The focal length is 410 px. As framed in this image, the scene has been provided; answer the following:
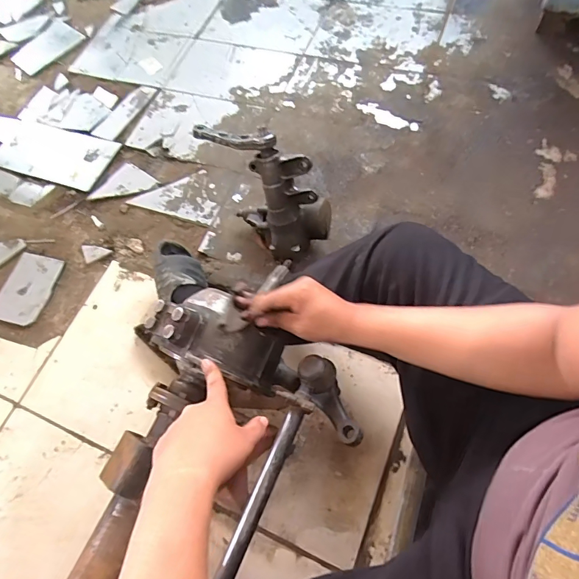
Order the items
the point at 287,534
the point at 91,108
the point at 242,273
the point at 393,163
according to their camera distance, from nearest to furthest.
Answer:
the point at 287,534 < the point at 242,273 < the point at 393,163 < the point at 91,108

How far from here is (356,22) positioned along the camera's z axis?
1.256 m

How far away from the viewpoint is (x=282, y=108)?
1166 millimetres

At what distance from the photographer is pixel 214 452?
14.66 inches

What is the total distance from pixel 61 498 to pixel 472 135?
1.250 m

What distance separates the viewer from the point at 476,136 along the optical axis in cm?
103.7

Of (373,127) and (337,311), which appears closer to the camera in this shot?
(337,311)

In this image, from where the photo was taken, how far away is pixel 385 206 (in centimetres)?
101.0

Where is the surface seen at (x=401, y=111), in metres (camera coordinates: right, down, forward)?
(0.309, -0.489, 1.116)

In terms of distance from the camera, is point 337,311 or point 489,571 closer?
point 489,571

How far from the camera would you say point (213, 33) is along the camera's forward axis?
4.290 feet

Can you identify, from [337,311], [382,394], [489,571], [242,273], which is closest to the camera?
[489,571]

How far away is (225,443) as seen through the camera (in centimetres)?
38.8

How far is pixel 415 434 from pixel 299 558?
353 mm

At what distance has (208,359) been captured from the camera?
52.0cm

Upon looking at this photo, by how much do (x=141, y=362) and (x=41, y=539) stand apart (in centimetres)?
37.1

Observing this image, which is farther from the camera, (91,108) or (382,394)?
(91,108)

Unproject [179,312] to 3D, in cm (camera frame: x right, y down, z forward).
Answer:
(-14.1, 2.9, 51.8)

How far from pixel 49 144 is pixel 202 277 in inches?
26.79

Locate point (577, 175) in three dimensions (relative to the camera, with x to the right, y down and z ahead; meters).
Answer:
(0.670, -0.266, 0.943)

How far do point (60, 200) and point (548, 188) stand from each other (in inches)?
48.67

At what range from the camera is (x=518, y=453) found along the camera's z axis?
1.299 feet

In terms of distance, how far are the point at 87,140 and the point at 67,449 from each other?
83.7 centimetres
